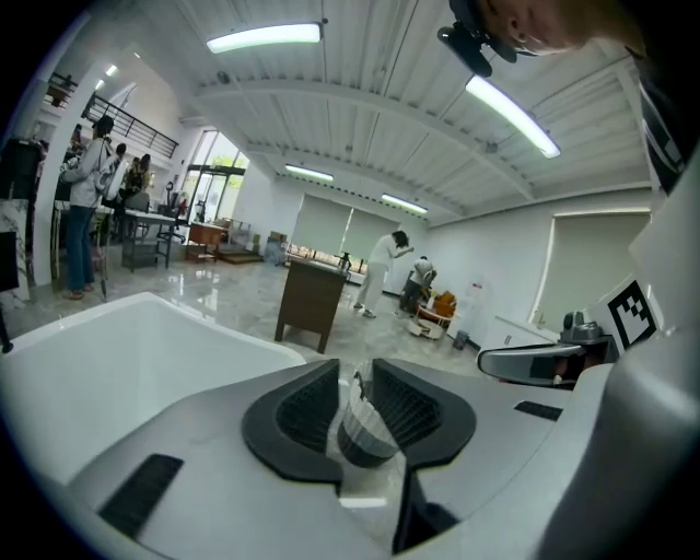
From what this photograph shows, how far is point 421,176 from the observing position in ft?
9.662

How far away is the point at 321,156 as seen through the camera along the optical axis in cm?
313.7

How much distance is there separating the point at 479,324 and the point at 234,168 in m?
7.292

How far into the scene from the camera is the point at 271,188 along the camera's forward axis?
4.081 metres

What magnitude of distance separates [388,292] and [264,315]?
3841 millimetres

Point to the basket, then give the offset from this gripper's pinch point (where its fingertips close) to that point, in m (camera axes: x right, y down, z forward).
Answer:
(368, 431), offset (0.037, 0.550, 0.417)

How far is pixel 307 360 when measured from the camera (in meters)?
1.278

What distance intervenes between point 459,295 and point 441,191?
7.825ft

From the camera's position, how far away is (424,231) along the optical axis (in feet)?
15.822

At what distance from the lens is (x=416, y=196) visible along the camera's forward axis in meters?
3.460

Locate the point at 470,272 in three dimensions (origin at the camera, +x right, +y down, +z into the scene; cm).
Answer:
(250.8, -16.2, 324.4)

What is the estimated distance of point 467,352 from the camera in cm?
232.1

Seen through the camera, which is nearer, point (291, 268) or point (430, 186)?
point (291, 268)

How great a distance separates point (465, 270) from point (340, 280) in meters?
3.370

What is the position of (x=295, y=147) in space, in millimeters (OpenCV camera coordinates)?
(-1308, -2876, 2909)

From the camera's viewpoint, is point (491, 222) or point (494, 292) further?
point (491, 222)

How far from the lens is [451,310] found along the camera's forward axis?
10.878 ft

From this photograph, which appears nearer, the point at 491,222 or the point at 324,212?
the point at 491,222
